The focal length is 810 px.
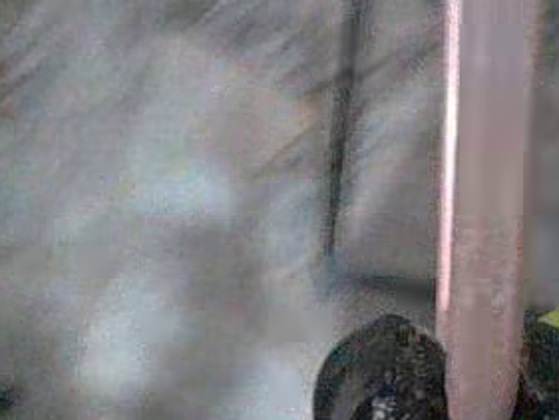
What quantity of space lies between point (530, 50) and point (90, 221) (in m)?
1.003

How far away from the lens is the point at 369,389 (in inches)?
2.86

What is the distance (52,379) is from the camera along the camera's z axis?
0.899 meters

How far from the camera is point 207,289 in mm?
959

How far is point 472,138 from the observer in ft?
0.217

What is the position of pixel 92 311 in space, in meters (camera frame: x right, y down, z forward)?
(-0.210, 0.118, 0.948)

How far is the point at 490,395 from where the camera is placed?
70mm

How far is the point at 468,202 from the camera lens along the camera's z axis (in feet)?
0.220

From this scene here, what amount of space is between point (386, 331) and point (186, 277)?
897 millimetres

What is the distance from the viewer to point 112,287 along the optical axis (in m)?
0.969

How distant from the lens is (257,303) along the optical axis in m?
0.942

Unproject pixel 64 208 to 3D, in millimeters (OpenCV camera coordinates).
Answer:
(-263, 1, 1053)

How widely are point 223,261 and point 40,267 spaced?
0.697 ft

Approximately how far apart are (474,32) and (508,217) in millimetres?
15

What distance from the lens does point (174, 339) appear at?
0.918 m

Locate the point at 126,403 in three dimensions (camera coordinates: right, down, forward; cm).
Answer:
(-16.3, 20.9, 87.6)

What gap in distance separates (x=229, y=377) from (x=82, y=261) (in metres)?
0.241
